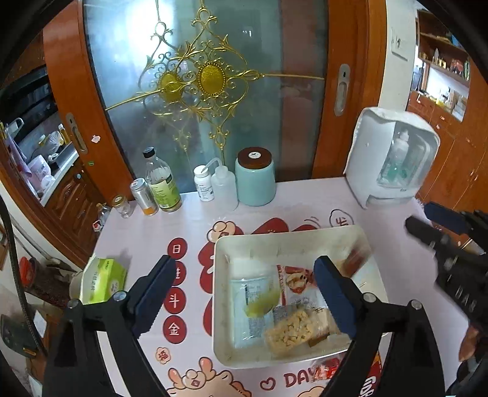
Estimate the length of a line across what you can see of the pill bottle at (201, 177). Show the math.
True size ≈ 10.7 cm
Edges: (200, 164), (205, 201)
Size in pixels = √((205 − 200)² + (201 − 164)²) = 37 px
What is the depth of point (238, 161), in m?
0.451
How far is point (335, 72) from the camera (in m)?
0.351
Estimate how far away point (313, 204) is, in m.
0.514
